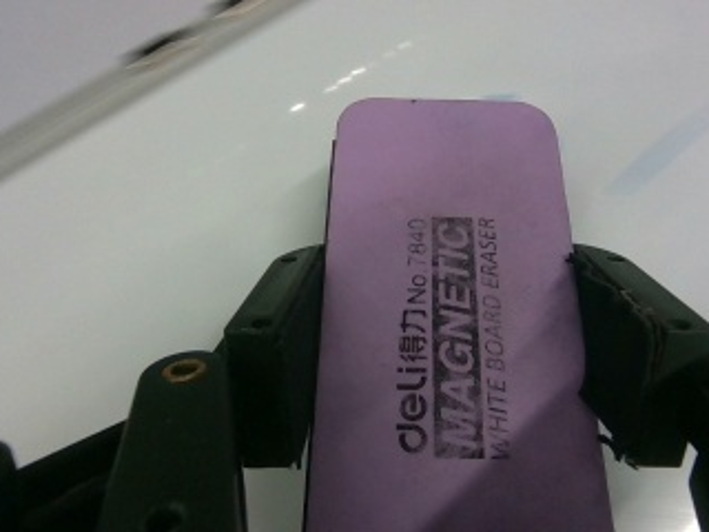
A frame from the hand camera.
In this photo, of the spot at pixel x=231, y=247 and the purple eraser at x=453, y=322, the more distant one is the spot at pixel x=231, y=247.
Along the camera's viewing axis, the spot at pixel x=54, y=322 is 136 mm out.
As the crow flies, the spot at pixel x=89, y=393 to the purple eraser at x=453, y=322 is 97 mm.
